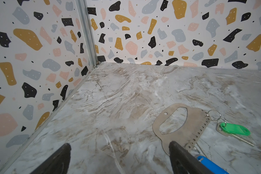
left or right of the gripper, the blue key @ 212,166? Pretty sure it's right.
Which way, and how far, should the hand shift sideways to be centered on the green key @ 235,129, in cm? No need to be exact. Looks like 24 cm to the right.
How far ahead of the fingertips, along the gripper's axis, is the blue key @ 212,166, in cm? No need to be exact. Roughly 3 cm.
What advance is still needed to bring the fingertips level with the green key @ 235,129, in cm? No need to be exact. About 8 cm along the axis.
